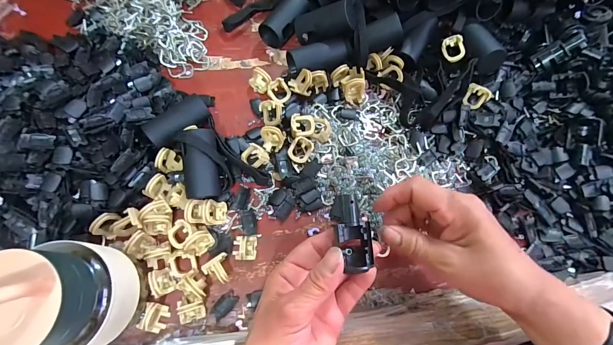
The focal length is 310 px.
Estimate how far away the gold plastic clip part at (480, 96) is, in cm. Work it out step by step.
Endpoints: (468, 85), (492, 96)
Physical size: about 2.8 cm
Size in pixels = sqrt((492 - 468)^2 + (96 - 85)^2) = 26 px
Distance = focal length * physical size / size in pixels = 310 * 2.8 / 26 = 33.4 cm
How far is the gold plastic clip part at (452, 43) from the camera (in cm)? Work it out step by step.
Endpoints: (453, 35), (453, 63)
Physical size: about 3.0 cm
Size in pixels = 63 - 35 = 28 px
Distance = focal length * physical size / size in pixels = 310 * 3.0 / 28 = 33.2 cm
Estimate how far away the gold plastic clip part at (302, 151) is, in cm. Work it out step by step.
Endpoints: (307, 138), (294, 162)
Physical size: about 2.7 cm
Size in pixels = sqrt((307 - 294)^2 + (162 - 138)^2) = 27 px
Distance = focal length * physical size / size in pixels = 310 * 2.7 / 27 = 31.0 cm
